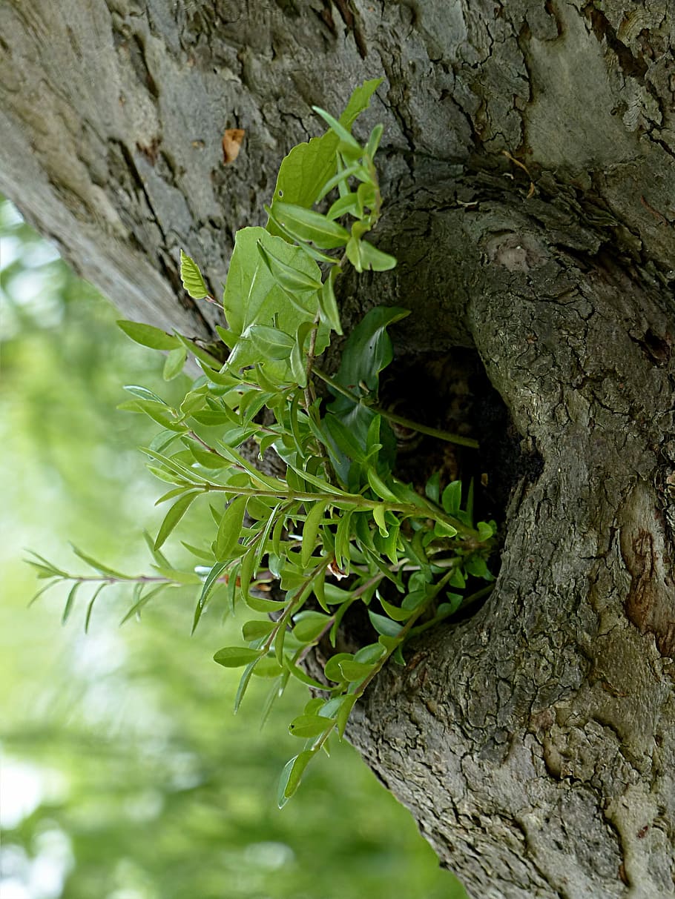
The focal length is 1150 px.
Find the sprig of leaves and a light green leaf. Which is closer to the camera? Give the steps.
Sprig of leaves: at (317, 442), depth ≈ 45.6 cm
Light green leaf: at (316, 157), depth ≈ 40.4 cm
Compare the depths: 40.4 < 45.6
Answer: light green leaf
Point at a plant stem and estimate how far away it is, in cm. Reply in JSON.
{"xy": [397, 417], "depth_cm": 47.8}
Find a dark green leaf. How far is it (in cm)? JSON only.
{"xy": [311, 226], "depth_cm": 37.5}
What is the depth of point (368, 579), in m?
0.504
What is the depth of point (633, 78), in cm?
44.7
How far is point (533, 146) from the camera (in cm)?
48.7
